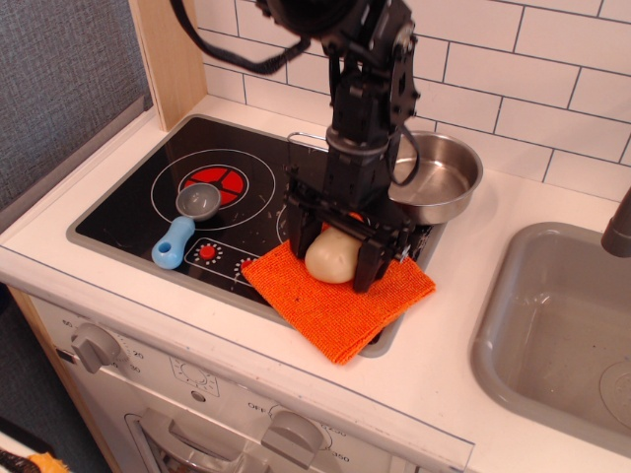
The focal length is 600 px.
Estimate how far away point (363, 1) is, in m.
0.287
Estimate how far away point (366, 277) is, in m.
0.408
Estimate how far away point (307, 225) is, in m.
0.434
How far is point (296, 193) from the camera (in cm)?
42.1
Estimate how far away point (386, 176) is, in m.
0.406
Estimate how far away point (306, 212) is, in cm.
41.9
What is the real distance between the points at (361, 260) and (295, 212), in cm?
5.9
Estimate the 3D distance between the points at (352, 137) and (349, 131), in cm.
0.4
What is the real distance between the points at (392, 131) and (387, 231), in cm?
6.8
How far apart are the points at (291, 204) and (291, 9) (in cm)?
17.8
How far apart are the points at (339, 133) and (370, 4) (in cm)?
8.8
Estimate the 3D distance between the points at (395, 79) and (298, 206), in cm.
12.2
